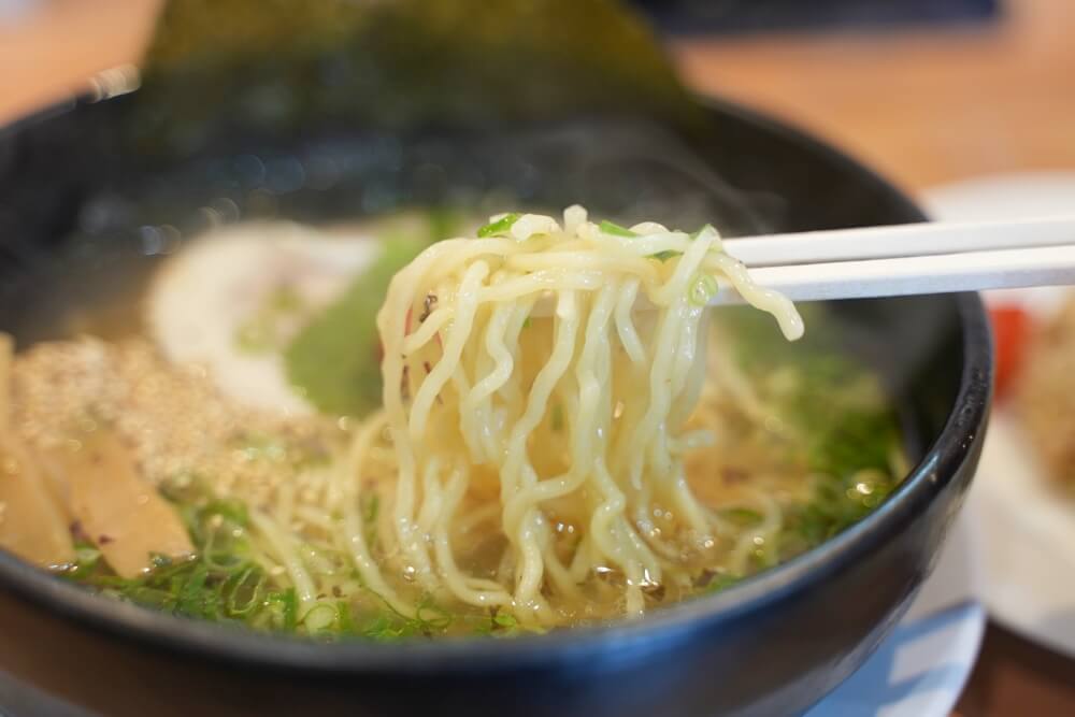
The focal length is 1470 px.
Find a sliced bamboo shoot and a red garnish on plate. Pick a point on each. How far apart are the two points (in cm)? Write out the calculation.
Sliced bamboo shoot: at (120, 506), depth ≈ 29.2 cm
Red garnish on plate: at (1008, 344), depth ≈ 39.8 cm
Gap in the image plane ≈ 21.3 cm
Depth gap = 39.8 - 29.2 = 10.6 cm
Distance = √(gap in the image plane² + depth gap²) = √(21.3² + 10.6²) = 23.8 cm
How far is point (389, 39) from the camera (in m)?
0.416
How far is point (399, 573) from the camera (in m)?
0.282
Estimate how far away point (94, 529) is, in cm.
28.7
